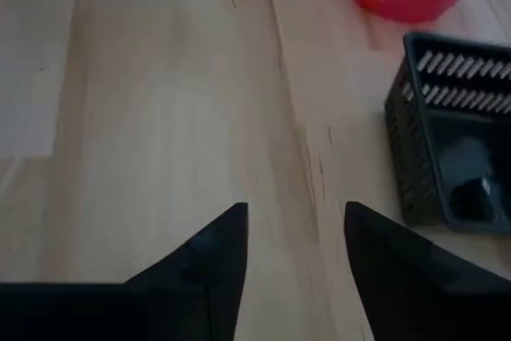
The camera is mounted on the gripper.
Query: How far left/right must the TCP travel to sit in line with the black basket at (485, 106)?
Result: Right by 142 millimetres
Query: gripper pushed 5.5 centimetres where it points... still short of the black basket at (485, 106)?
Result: Yes
